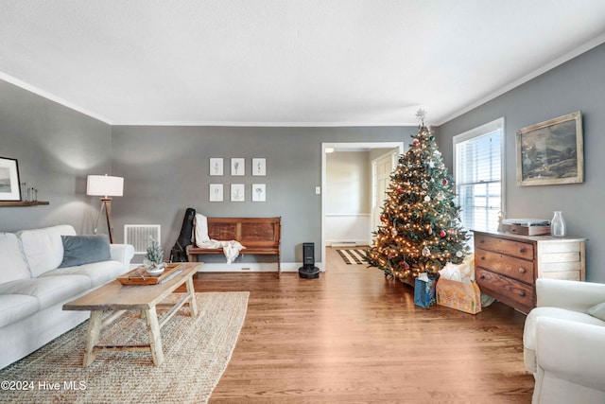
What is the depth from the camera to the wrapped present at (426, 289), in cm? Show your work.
Edges: (424, 274), (424, 308)
Actual size parallel to the image plane ≈ 38.7 cm
Apparent size = 308 - 274 = 34 px
Focal length ≈ 250 px
Depth = focal length · actual size / apparent size = 250 · 38.7 / 34 = 284.6 cm
